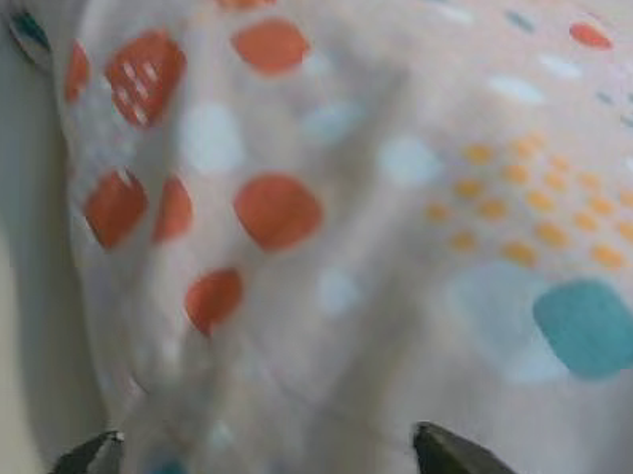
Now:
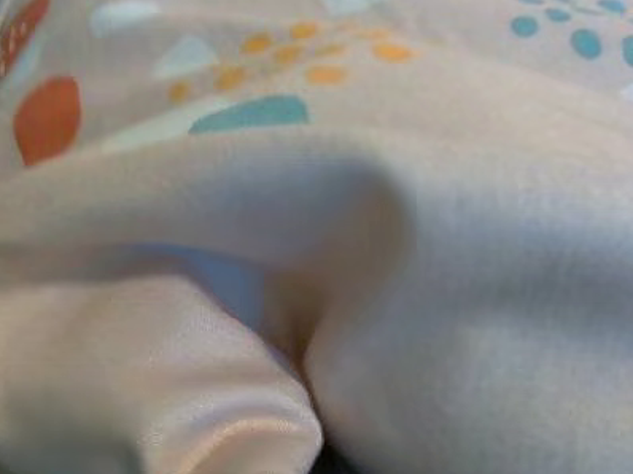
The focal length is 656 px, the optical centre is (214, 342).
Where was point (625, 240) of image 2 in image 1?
out of view
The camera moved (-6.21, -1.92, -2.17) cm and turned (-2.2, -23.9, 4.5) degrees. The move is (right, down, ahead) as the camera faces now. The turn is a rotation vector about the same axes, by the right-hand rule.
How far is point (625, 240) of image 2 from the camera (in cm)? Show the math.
Same point in image 1: out of view, so can't triangulate
Depth ~ 6.3 cm
